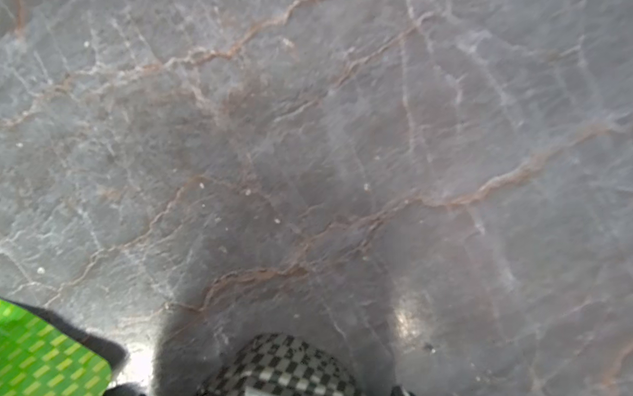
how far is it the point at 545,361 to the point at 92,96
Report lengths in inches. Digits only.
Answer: 5.3
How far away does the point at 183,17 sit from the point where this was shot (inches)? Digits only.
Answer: 3.5
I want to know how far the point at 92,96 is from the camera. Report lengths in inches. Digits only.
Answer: 3.5
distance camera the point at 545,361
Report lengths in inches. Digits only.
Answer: 4.1
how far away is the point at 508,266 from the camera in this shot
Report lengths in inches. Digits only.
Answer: 4.0
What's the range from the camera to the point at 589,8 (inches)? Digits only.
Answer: 3.8
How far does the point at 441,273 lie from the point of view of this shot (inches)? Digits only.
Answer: 3.9
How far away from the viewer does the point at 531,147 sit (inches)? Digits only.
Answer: 3.9
